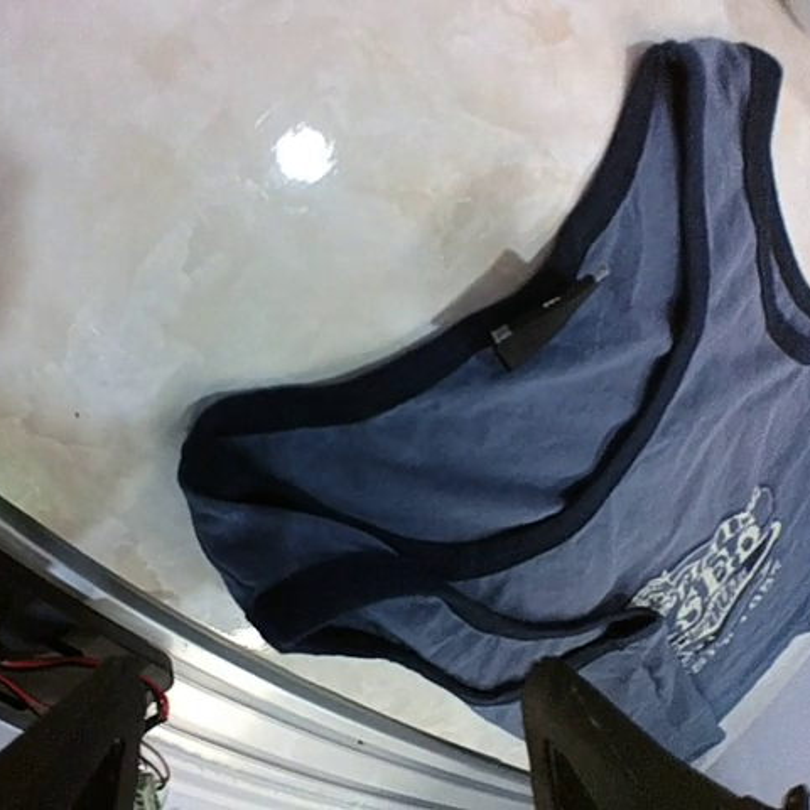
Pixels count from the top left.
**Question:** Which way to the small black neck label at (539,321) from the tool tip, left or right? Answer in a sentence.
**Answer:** With the gripper as reference, the small black neck label at (539,321) sits to the right.

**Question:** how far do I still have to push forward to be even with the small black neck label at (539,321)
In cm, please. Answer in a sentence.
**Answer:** The approach depth from the fingertips to the small black neck label at (539,321) is about 10 cm.

